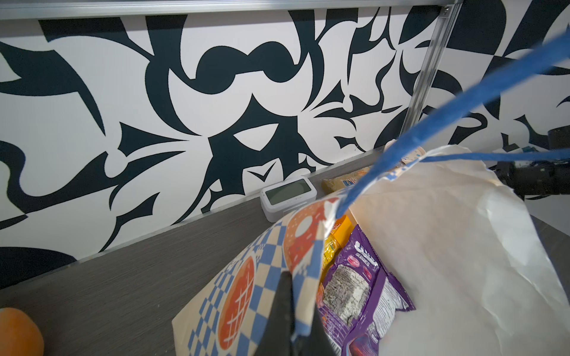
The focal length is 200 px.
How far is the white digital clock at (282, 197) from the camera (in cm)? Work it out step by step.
Actual size ≈ 14.1 cm
Opposite edges: (262, 209), (310, 182)
Size in pixels = √((310 − 262)² + (209 − 182)²) = 55 px
Distance from the camera = focal length × actual size / size in pixels = 200 × 14.1 / 55 = 51.3 cm
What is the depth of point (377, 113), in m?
0.708
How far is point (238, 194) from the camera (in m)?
0.577
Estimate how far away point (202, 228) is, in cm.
47.5
